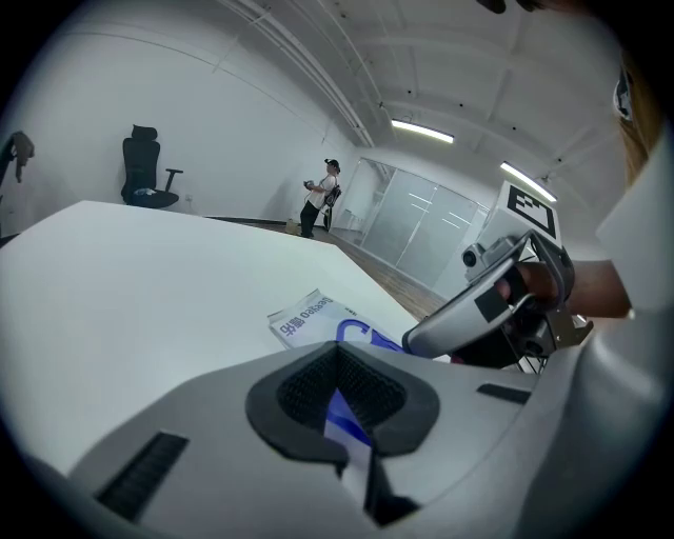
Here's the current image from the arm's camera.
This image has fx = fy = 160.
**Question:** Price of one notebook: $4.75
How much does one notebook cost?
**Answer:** $4.75

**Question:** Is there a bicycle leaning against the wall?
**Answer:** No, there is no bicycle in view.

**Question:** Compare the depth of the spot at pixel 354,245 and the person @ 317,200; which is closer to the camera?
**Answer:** The person @ 317,200.

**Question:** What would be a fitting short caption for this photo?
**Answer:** Gripper's view of a white room

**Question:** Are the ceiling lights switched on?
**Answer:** Yes, the ceiling lights are glowing.

